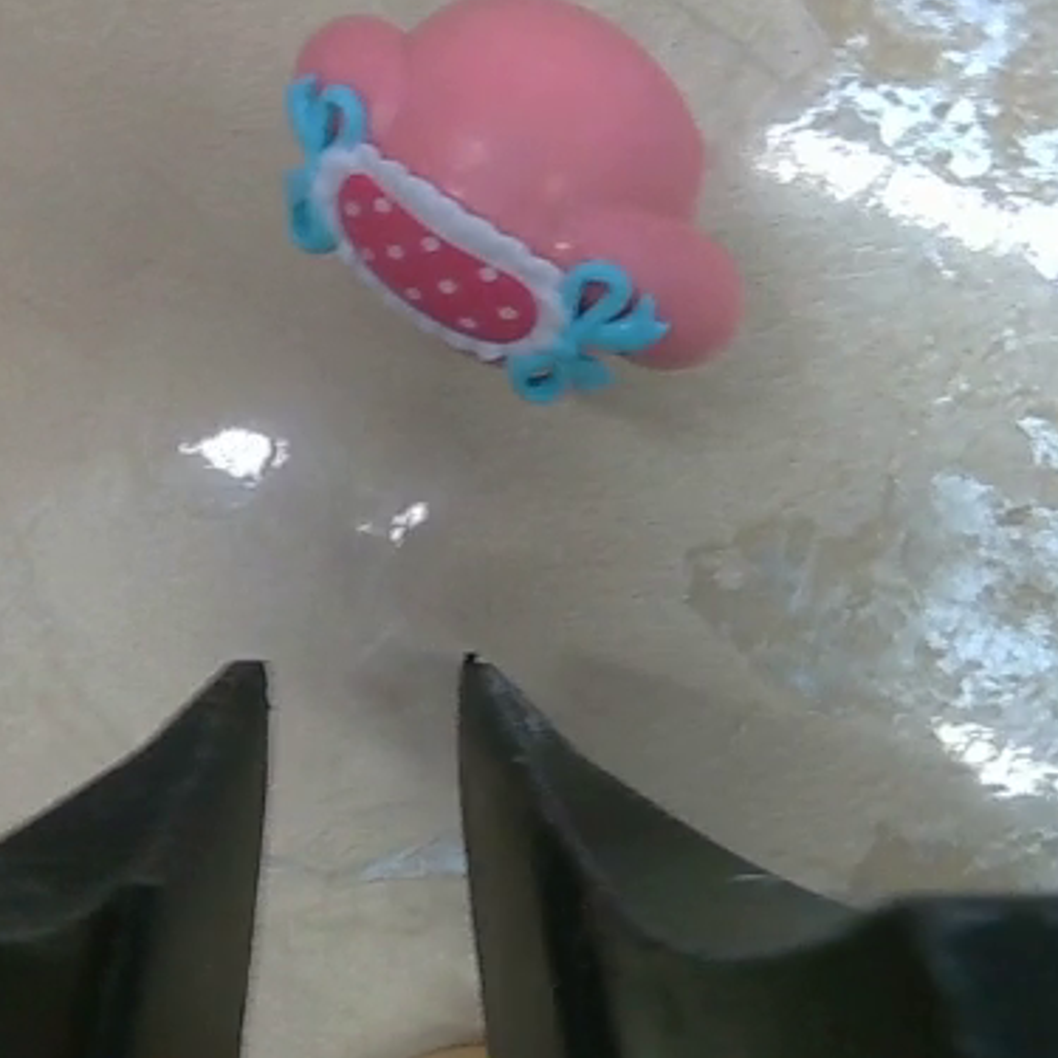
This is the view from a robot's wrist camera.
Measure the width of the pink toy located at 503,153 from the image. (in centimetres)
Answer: 4.5 centimetres wide.
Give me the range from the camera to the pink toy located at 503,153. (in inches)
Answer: 4.3 inches or so.
